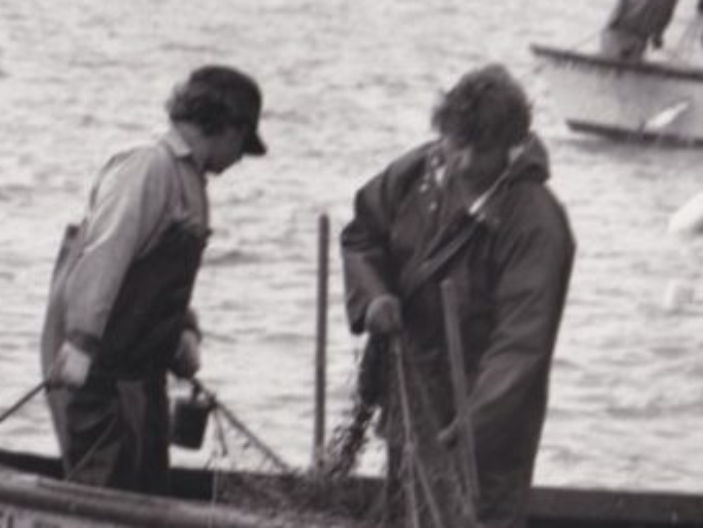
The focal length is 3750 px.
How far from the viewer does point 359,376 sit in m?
11.4

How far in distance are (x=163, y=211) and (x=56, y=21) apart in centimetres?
5489

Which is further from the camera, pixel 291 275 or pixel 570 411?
pixel 291 275

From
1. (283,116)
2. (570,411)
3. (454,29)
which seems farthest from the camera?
(454,29)

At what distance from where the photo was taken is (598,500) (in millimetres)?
12657

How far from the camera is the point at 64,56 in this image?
54.8 meters

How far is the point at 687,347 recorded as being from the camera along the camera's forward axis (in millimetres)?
23358

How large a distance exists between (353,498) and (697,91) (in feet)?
74.4

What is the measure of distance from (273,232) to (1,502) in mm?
18412

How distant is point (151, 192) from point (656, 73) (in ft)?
75.9

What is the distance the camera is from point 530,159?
1082 centimetres

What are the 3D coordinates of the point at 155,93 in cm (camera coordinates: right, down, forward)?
(-251, -218, 4821)

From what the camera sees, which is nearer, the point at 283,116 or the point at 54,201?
the point at 54,201

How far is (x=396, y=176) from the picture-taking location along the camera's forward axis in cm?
1116

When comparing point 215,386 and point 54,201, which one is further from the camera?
point 54,201

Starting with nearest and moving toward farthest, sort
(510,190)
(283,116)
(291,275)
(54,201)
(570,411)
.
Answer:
1. (510,190)
2. (570,411)
3. (291,275)
4. (54,201)
5. (283,116)

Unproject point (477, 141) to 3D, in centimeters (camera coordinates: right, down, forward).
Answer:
(36, -35, 1071)

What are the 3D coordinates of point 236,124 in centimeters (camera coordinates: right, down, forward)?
(-34, -41, 1110)

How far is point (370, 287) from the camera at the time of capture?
11.0m

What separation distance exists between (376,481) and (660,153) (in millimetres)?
23244

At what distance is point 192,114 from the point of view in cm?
1109

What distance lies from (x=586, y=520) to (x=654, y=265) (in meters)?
15.6

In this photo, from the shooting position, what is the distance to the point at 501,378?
10884mm
